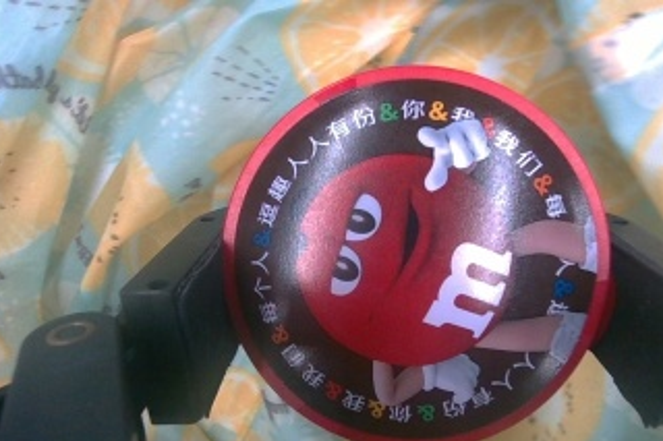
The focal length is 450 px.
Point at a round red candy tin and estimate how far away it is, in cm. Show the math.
Pixel: (417, 234)
Endpoints: (226, 257), (608, 257)
Apparent size = 608 - 226 = 382 px
Physical size ≈ 6.9 cm
Distance = focal length · physical size / apparent size = 450 · 6.9 / 382 = 8.1 cm
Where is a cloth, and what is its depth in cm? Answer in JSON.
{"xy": [112, 98], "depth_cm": 14.0}
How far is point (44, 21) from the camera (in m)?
0.10
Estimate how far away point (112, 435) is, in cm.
5.1
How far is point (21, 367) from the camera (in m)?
0.06
